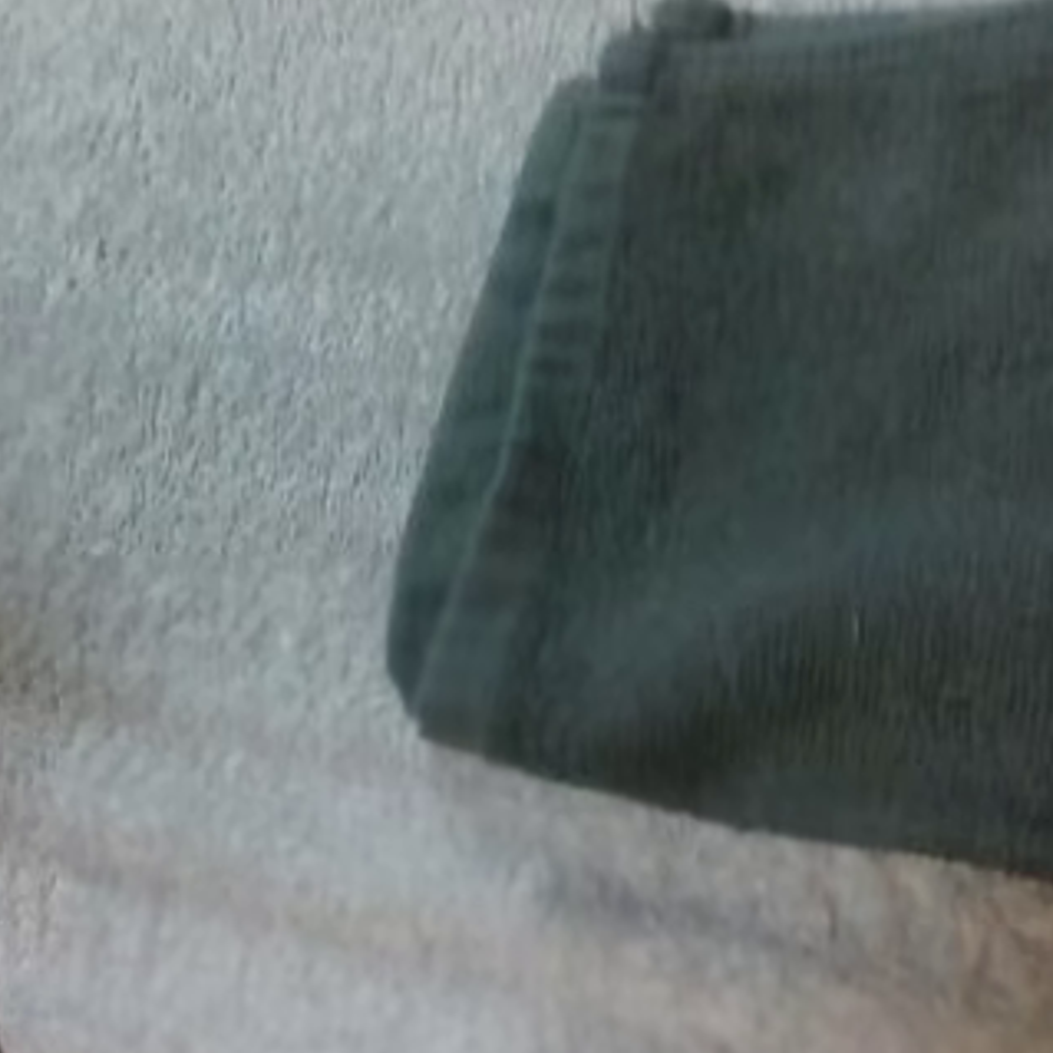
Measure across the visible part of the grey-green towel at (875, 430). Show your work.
Physical size ≈ 15.5 cm
Endpoints: (789, 833), (965, 9)
Size in pixels = sqrt((965 - 789)^2 + (833 - 9)^2) = 843 px
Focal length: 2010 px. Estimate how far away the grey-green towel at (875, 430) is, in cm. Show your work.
Distance from the camera = focal length * physical size / size in pixels = 2010 * 15.5 / 843 = 37.0 cm
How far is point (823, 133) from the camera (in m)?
0.375
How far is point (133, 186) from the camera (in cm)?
43.9
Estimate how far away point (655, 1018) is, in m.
0.358
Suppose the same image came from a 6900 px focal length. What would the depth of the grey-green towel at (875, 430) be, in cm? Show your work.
Distance from the camera = focal length * physical size / size in pixels = 6900 * 15.5 / 843 = 126.9 cm
